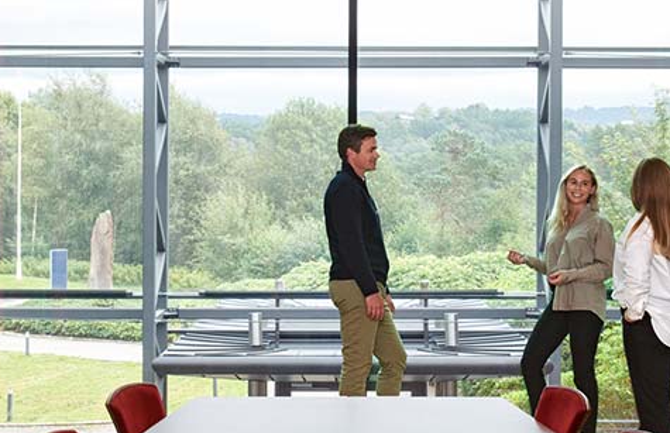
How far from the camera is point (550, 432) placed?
422cm

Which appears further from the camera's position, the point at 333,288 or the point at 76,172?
the point at 76,172

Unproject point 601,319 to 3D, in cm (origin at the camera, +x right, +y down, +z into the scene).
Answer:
(141, 55, 688)

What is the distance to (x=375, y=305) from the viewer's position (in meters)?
6.61

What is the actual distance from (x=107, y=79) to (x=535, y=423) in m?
4.62

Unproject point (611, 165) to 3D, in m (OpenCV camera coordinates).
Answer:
(1.75, -0.32, 8.20)

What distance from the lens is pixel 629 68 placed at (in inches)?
321

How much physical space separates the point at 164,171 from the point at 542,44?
253 centimetres

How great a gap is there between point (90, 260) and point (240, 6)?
6.12 feet

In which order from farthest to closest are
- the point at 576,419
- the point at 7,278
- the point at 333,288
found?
the point at 7,278 → the point at 333,288 → the point at 576,419

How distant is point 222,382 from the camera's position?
8.51m

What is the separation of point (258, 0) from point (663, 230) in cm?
331

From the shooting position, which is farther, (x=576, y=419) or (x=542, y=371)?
(x=542, y=371)

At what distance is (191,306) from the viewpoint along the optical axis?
27.0ft

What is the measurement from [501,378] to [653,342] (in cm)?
219

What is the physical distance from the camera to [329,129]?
8.34 meters

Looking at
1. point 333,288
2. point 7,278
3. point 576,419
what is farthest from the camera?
point 7,278

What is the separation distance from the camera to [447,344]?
824 cm

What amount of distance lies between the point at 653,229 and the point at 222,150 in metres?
3.12

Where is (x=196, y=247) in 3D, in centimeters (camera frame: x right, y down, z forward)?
(-88, 20, 828)

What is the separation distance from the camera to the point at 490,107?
326 inches

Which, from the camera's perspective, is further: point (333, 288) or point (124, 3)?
point (124, 3)

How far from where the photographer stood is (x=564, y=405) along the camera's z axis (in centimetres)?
444
